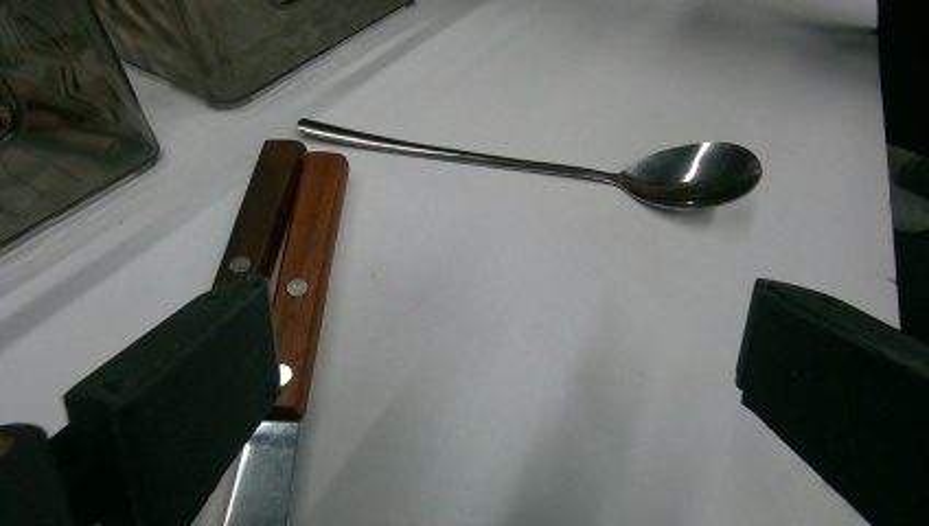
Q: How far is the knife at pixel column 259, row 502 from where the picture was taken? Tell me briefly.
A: 109 mm, roughly.
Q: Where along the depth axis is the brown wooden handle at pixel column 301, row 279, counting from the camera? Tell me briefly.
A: Around 142 mm.
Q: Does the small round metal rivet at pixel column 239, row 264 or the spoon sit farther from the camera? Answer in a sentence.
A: The spoon lies farther out.
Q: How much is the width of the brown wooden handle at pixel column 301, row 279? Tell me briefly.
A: Around 13 mm across.
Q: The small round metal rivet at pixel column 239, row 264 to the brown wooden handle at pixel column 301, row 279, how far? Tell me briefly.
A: Somewhere around 19 mm.
